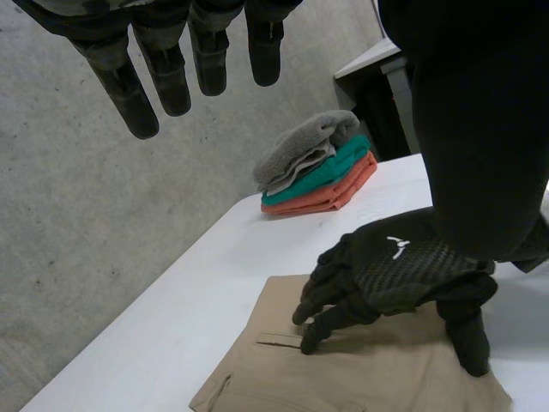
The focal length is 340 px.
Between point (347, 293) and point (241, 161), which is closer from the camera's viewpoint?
point (347, 293)

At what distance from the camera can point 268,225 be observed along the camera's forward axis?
0.744 meters

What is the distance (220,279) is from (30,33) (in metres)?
0.604

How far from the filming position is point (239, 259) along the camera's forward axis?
658mm

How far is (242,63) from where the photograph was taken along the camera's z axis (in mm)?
1148

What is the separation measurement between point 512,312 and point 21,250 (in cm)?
72.1

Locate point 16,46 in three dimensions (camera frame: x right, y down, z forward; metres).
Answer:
(-0.487, -0.305, 0.630)

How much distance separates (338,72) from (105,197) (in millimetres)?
1402

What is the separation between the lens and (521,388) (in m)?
0.248

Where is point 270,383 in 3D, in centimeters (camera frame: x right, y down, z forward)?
(-0.5, 17.3, 33.3)

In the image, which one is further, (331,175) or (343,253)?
(331,175)

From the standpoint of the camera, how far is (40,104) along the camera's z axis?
64.6 cm

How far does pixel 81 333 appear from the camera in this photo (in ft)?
2.106

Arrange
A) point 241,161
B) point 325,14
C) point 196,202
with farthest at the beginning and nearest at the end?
point 325,14 > point 241,161 > point 196,202

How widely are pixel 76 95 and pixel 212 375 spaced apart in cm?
63.6

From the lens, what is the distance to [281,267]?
1.844 feet

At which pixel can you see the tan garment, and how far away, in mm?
[360, 370], 301 mm

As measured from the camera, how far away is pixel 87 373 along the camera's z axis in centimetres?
55.2
